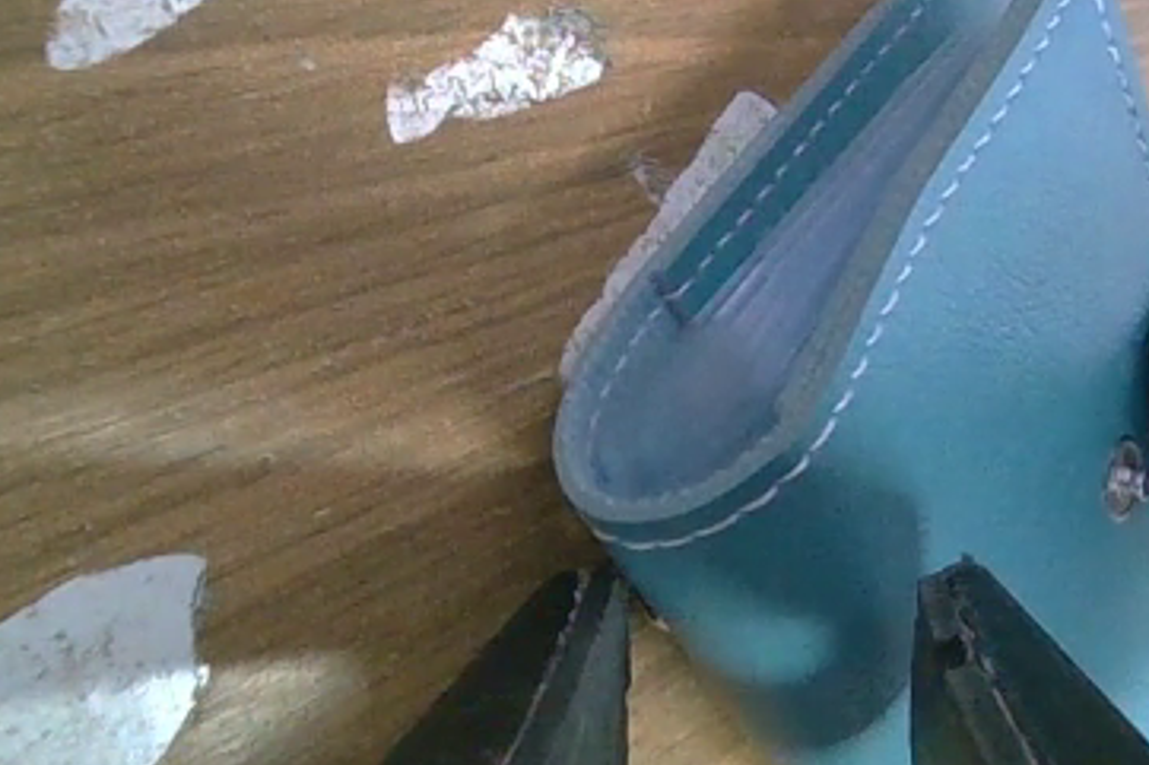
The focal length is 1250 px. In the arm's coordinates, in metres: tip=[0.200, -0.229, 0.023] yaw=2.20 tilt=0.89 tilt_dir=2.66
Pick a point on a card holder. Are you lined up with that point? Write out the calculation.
Card holder: at (874, 376)
Going straight down, the gripper lands at: (770, 647)
Offset right in the image ≈ 0.001 m
Offset up in the image ≈ 0.022 m
Image right, in the arm's axes = (cos(yaw), sin(yaw)) = (cos(2.20), sin(2.20)) = (-0.589, 0.808)
Image up, in the arm's axes = (-sin(yaw), cos(yaw)) = (-0.808, -0.589)
Move = offset right × image right + offset up × image up = 0.001 × (-0.589, 0.808) + 0.022 × (-0.808, -0.589) = (-0.018, -0.012) m
Goal = tip + move = (0.200, -0.229) + (-0.018, -0.012) = (0.182, -0.241) m
Length of the move = √((-0.018)² + (-0.012)²) = 0.022 m
Lined up (within 0.02 m)? 0.022 ≥ 0.02, so no
